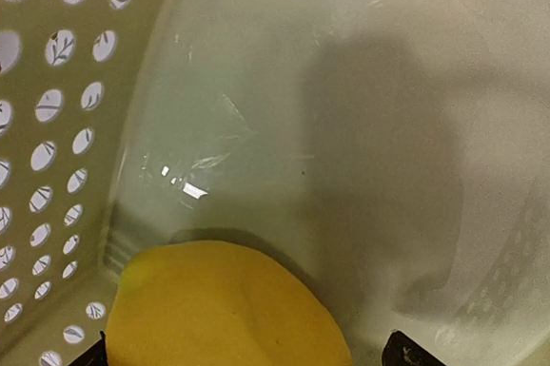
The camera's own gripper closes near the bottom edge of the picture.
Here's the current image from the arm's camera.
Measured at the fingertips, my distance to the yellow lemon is 2.6 cm.
